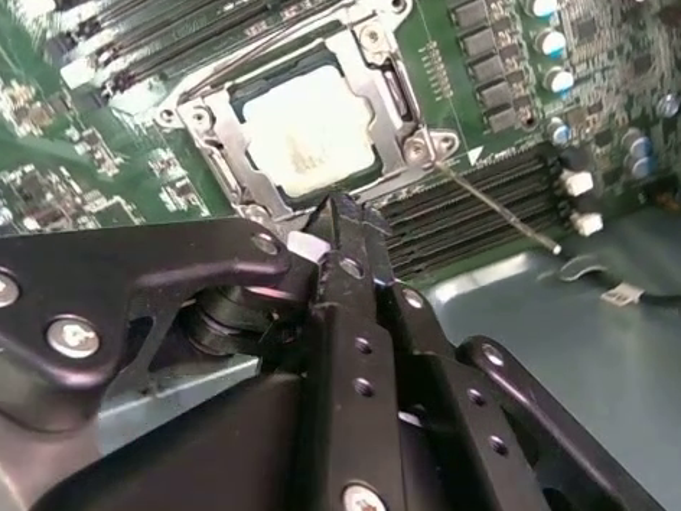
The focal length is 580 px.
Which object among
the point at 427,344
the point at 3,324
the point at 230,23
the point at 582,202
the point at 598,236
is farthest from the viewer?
the point at 598,236

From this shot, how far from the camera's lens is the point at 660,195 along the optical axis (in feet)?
0.804

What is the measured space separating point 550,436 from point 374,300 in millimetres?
40

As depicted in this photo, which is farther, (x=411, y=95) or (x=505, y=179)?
(x=505, y=179)

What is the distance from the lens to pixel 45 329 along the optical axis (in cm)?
6.6

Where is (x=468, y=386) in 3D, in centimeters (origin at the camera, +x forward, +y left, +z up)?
(9.5, -2.1, -2.2)

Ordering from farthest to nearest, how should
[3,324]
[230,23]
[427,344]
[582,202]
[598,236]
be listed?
[598,236] → [582,202] → [230,23] → [427,344] → [3,324]

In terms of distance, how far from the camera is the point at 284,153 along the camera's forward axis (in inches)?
8.63

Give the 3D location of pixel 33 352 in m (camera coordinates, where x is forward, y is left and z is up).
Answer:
(0.062, 0.035, -0.011)

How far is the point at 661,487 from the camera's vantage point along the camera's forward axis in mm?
161

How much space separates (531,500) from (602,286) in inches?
6.83

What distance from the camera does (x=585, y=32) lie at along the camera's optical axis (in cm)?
20.9

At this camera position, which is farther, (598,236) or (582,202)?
(598,236)

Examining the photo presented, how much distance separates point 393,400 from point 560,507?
0.040 metres

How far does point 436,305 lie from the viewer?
25.9 cm

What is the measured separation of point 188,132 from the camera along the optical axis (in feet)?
0.722

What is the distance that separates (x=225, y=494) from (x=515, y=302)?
0.200 metres

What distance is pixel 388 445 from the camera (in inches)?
2.90

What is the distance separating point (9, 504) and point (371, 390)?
0.047m

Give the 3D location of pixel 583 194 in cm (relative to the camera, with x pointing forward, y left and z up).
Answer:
(22.6, -9.4, 2.4)

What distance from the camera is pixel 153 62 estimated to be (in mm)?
203

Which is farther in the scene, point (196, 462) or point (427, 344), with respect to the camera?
point (427, 344)

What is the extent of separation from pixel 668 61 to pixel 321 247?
0.166 m
